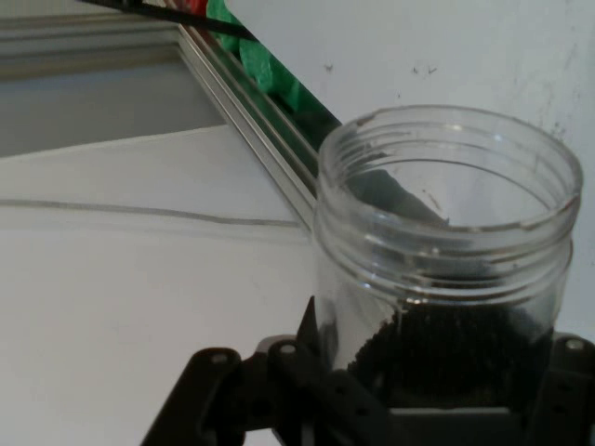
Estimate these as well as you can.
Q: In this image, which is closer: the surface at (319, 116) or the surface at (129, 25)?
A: surface at (319, 116)
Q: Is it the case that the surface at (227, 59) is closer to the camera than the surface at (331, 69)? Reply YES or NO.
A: NO
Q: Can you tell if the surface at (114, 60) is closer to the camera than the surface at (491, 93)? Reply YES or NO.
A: NO
